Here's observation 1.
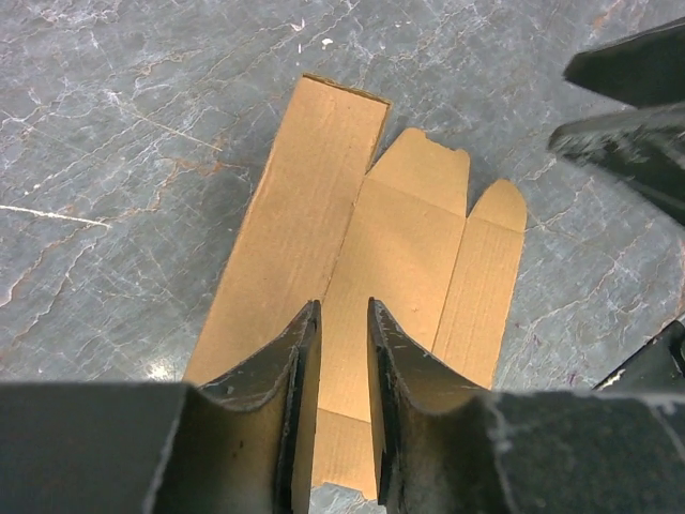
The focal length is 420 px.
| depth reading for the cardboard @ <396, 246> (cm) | 31.6 |
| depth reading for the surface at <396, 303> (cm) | 31.0 |
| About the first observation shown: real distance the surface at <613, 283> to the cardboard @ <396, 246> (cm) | 20.4 |
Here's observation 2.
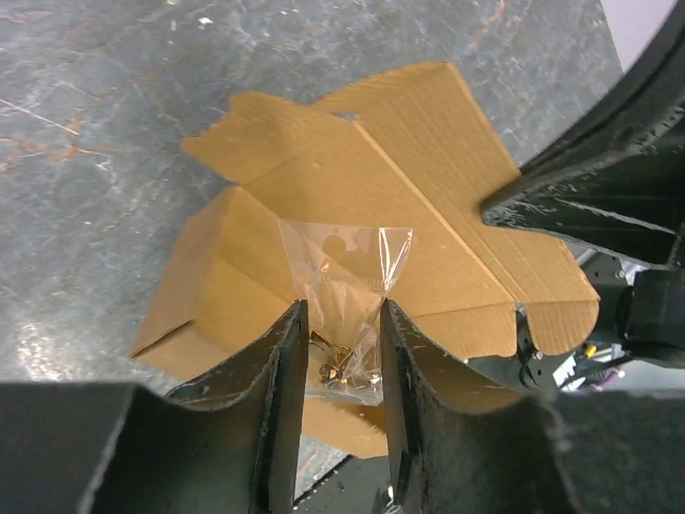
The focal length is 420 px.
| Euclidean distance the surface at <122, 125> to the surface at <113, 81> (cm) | 2.9 |
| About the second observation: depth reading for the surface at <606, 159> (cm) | 14.2 |
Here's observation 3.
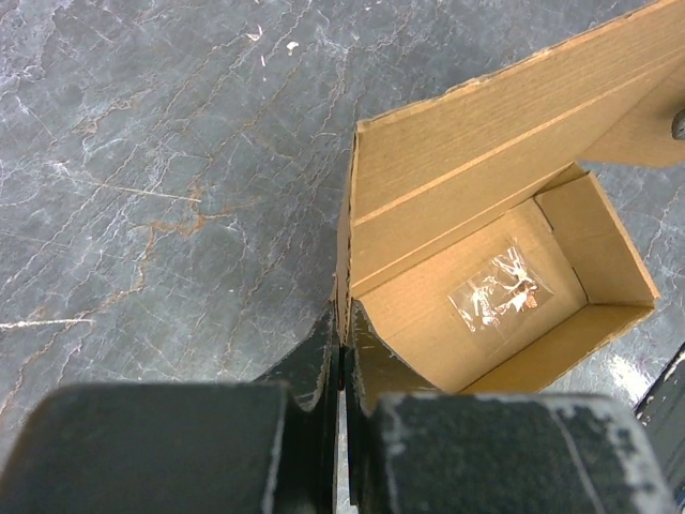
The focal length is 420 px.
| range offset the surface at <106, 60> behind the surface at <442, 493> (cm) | 22.3 |
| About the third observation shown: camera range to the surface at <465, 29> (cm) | 31.1 |
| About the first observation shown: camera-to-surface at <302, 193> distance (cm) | 20.9 |
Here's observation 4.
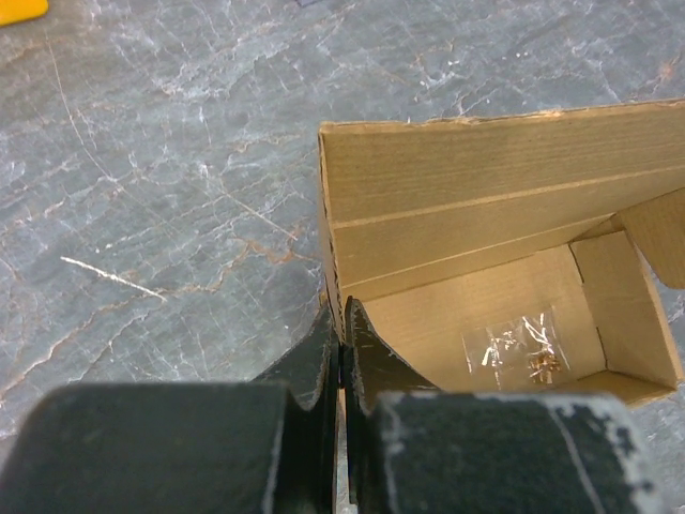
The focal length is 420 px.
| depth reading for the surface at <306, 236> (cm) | 27.8 |
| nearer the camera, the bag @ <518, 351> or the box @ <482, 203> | box |
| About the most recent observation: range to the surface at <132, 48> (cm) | 29.6 |
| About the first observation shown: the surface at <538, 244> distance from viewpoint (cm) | 35.0 |
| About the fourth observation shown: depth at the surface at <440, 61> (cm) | 32.8 |
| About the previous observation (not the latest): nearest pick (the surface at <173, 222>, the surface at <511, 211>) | surface at <173, 222> |
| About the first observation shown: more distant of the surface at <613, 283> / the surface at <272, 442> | surface at <613, 283> |
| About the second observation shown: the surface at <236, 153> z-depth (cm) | 20.3 |
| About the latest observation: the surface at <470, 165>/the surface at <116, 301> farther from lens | surface at <116, 301> |
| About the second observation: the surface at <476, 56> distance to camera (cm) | 42.8 |
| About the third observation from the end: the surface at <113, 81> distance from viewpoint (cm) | 27.6 |
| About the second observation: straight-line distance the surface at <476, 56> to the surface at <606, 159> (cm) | 33.7 |
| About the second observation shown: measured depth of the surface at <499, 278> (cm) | 25.7 |
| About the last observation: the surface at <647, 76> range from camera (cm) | 35.2 |
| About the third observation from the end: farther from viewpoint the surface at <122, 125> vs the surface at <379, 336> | surface at <122, 125> |
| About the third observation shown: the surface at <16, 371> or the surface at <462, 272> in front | surface at <16, 371> |
